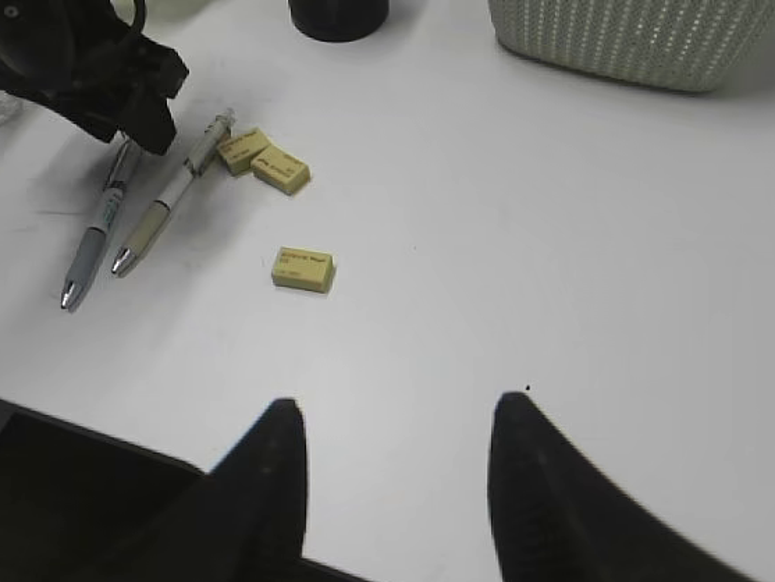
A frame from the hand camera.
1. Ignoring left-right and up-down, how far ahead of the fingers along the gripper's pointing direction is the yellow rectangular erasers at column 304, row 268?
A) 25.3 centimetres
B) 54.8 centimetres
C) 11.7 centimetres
A
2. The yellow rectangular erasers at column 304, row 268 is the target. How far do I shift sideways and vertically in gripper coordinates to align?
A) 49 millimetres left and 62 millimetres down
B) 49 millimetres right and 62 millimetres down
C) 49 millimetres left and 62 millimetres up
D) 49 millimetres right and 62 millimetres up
A
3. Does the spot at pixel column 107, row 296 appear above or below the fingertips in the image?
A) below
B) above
B
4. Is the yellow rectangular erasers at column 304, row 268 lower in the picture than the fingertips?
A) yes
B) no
B
